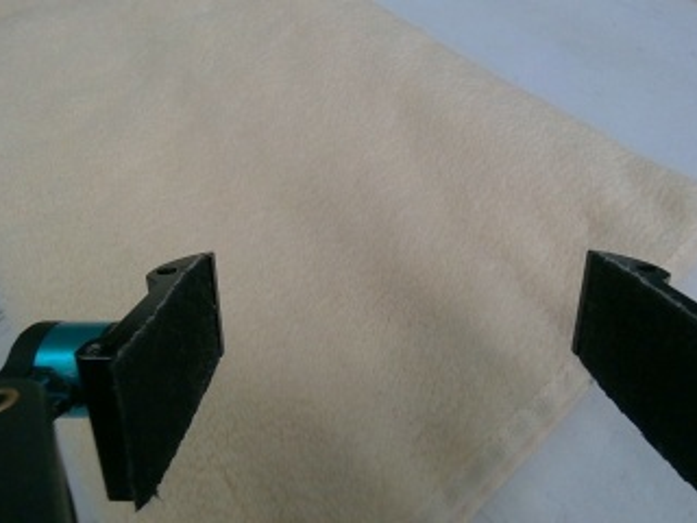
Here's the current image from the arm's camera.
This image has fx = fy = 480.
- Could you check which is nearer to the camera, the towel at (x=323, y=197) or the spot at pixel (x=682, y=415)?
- The spot at pixel (x=682, y=415)
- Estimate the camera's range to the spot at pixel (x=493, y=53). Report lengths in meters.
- 0.231 meters
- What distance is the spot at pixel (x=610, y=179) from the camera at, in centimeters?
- 18.7 centimeters
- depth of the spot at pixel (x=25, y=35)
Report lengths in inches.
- 10.2 inches
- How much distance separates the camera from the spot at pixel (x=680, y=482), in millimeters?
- 133 millimeters
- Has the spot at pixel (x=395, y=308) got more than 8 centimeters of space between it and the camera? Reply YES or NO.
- YES
